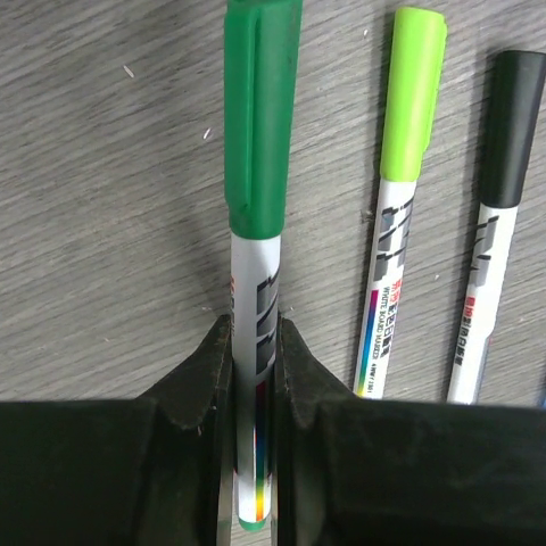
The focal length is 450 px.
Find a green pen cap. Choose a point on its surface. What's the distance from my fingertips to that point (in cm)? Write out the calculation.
Where the fingertips would meet: at (250, 325), depth: about 14.9 cm
Green pen cap: at (420, 29), depth: about 10.4 cm
Forward = object depth - fingertip depth = 10.4 - 14.9 = -4.5 cm
Right of the fingertips: about 4.1 cm
Down from the fingertips: about -7.5 cm
Total distance = sqrt(forward^2 + right^2 + down^2) = sqrt((-4.5)^2 + 4.1^2 + (-7.5)^2) = 9.7 cm
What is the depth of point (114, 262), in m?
0.14
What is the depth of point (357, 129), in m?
0.12
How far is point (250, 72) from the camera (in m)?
0.07
